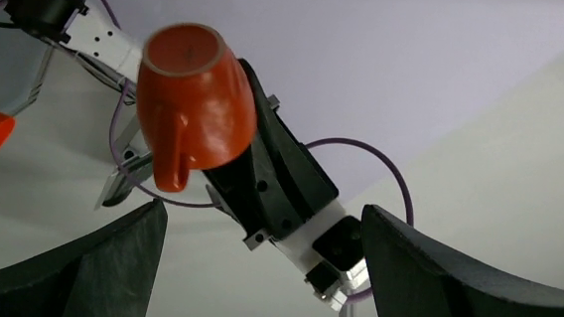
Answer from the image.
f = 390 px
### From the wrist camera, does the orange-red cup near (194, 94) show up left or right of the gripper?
Left

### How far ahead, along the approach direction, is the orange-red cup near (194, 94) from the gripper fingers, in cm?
Approximately 5.4 centimeters

